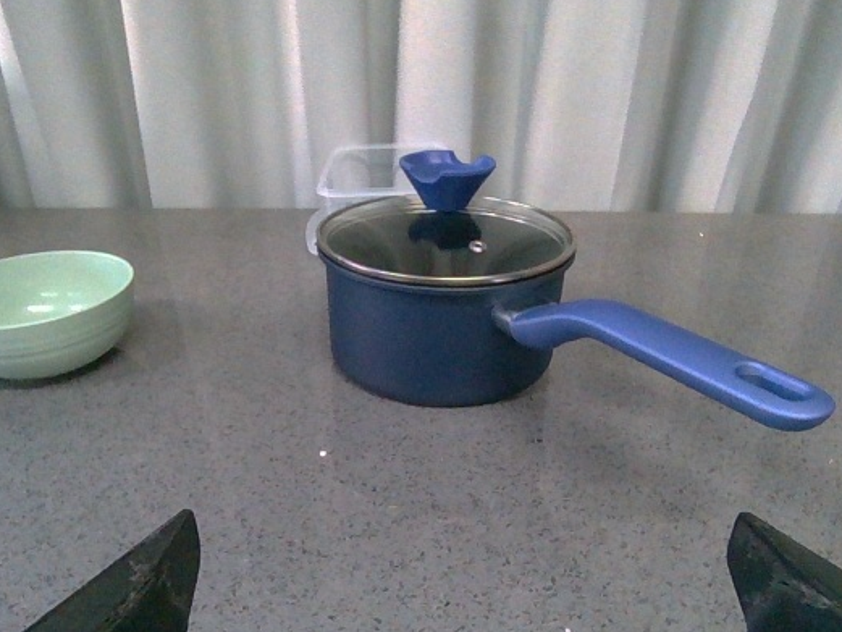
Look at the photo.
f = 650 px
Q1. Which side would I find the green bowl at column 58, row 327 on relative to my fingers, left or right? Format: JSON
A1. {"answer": "left"}

